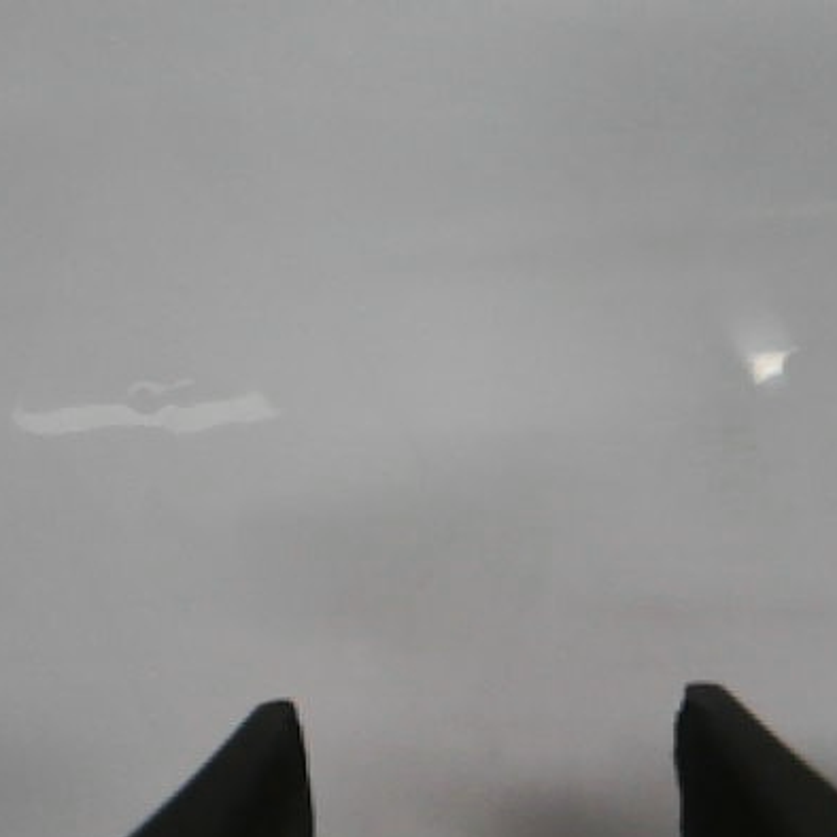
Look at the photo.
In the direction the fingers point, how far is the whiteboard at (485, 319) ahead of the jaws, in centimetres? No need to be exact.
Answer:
8 cm
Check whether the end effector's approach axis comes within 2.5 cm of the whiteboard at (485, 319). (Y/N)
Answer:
N
